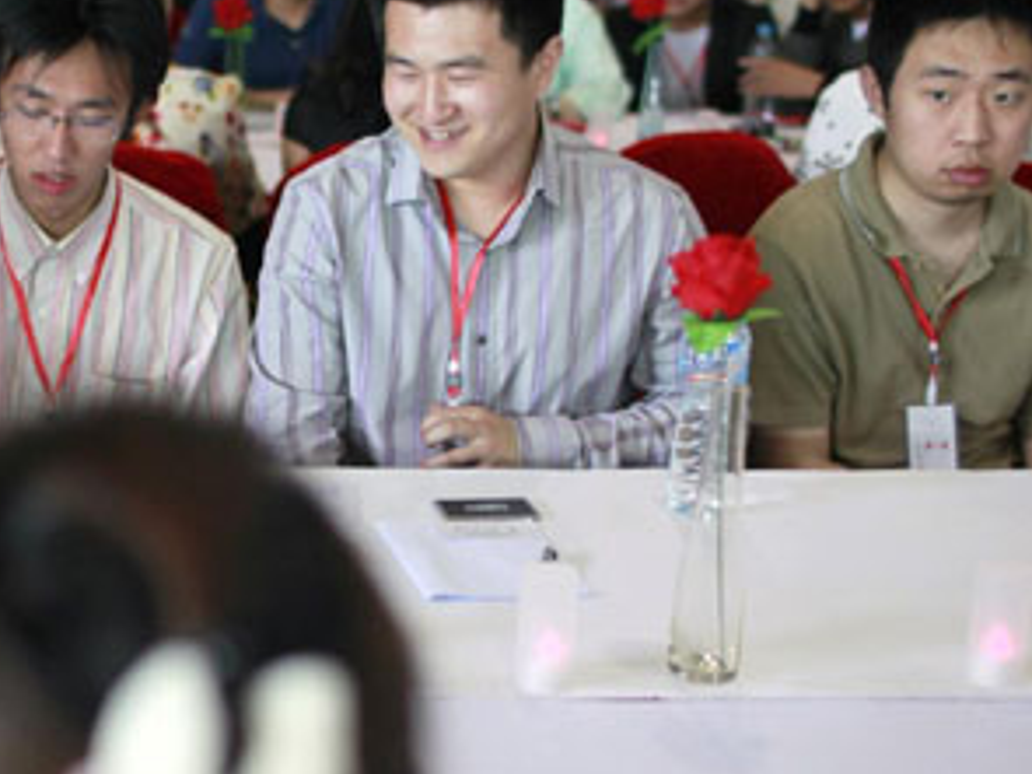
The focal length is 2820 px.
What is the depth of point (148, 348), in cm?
278.9
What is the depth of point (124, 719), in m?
1.267
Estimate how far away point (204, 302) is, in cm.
277.4
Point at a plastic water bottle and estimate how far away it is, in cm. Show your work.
Position in the image: (697, 415)
Edges: (673, 513), (739, 327)
Apparent size = √((739 − 673)² + (513 − 327)²) = 197 px
Actual size ≈ 16.7 cm
Depth = focal length × actual size / apparent size = 2820 × 16.7 / 197 = 239.1 cm
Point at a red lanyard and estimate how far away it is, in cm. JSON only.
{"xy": [85, 299], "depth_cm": 277.0}
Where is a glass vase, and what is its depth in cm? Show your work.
Position in the image: (711, 544)
Edges: (701, 681), (725, 379)
Apparent size = √((725 − 701)² + (681 − 379)²) = 303 px
Actual size ≈ 22.1 cm
Depth = focal length × actual size / apparent size = 2820 × 22.1 / 303 = 205.7 cm
